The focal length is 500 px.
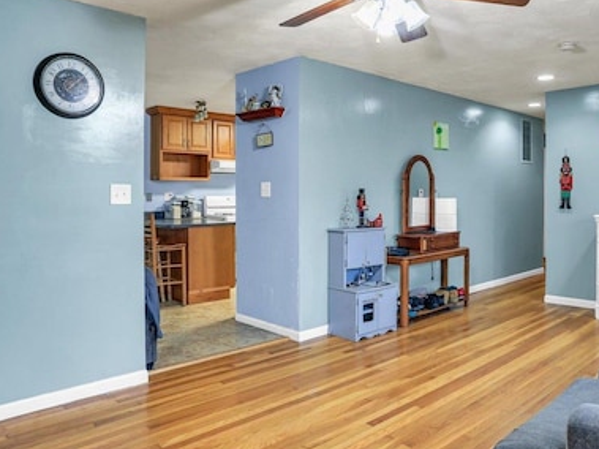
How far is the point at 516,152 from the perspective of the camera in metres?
6.72

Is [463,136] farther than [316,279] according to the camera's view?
Yes

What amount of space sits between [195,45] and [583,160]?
163 inches

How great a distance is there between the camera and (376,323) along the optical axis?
438 centimetres

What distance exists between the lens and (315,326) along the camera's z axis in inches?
173

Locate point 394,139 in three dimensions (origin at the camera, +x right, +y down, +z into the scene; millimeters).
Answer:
(982, -870, 5009)

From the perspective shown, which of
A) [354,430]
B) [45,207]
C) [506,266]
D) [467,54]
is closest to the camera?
[354,430]

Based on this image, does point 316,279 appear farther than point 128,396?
Yes

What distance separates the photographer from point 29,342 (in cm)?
309

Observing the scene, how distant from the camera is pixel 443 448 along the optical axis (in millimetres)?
2415

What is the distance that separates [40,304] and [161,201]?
4415 mm

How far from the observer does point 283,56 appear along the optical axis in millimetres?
4148

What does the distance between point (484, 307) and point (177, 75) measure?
3.98m

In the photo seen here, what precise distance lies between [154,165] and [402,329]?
14.4ft

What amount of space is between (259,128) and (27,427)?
278cm

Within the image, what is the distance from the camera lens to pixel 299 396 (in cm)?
314

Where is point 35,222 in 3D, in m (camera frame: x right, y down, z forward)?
(-1.49, -0.02, 3.09)

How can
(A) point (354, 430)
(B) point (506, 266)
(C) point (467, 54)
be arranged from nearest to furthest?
(A) point (354, 430), (C) point (467, 54), (B) point (506, 266)

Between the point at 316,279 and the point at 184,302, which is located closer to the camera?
the point at 316,279

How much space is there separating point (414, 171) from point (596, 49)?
2070mm

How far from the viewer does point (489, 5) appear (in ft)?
9.48

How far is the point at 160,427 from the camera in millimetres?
2814

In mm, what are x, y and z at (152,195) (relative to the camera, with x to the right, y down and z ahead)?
(-2036, -430, 7390)
